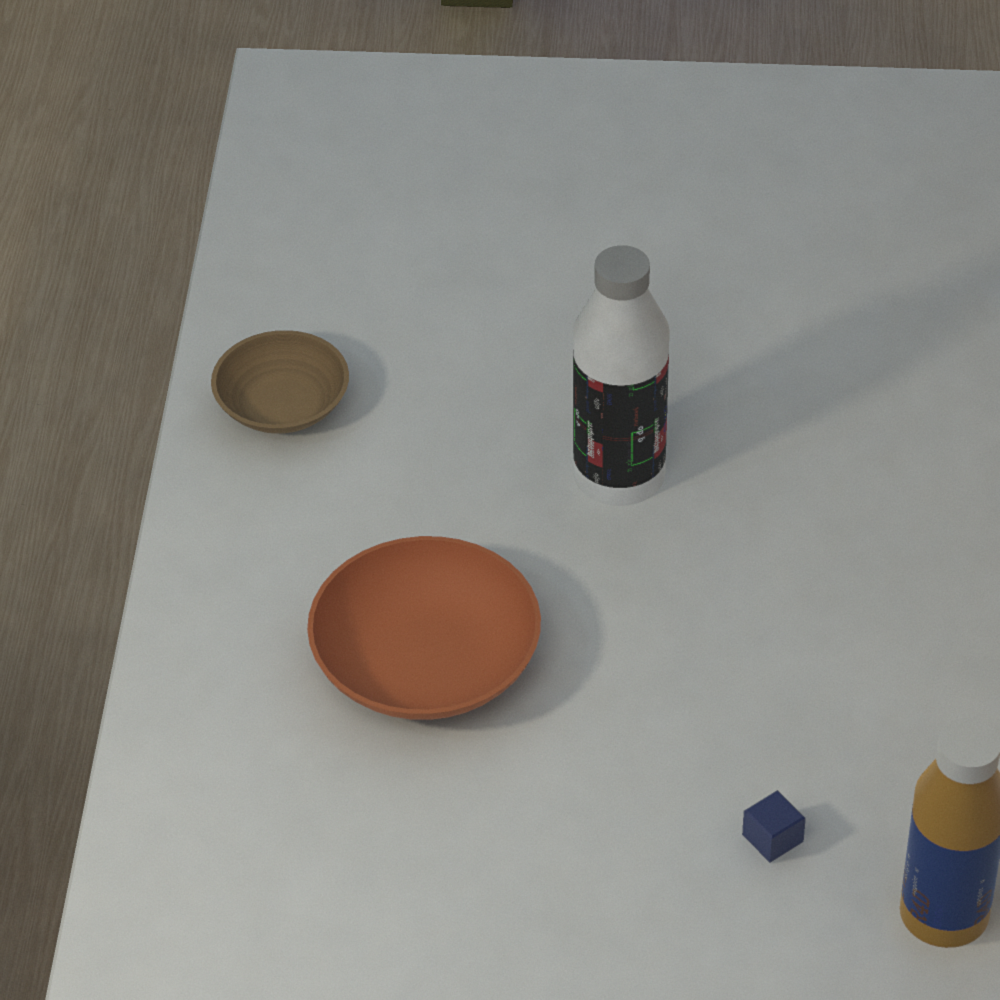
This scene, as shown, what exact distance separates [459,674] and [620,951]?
0.20 metres

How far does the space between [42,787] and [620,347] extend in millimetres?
968

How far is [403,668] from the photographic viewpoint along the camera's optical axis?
1.70 metres

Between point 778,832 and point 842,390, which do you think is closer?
point 778,832

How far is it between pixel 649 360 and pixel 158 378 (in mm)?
1180

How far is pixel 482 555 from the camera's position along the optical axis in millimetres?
1724

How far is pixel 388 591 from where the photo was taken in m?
1.73

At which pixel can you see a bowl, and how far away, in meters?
[280,381], 1.855 meters

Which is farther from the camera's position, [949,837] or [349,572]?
[349,572]

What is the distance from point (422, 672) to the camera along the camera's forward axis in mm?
1700

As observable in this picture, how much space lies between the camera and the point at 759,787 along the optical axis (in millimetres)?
1647

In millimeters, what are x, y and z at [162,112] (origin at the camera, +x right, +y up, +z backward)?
(-334, 384, -3073)

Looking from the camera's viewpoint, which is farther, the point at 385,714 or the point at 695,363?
the point at 695,363

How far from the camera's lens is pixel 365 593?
172.7 cm

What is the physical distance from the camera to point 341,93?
2042 mm

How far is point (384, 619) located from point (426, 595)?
28 mm

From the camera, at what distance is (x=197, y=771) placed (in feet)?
5.45

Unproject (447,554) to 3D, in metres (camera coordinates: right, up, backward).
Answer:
(-0.029, -0.030, -1.732)

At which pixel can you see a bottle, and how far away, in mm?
(620, 383), 1714 mm
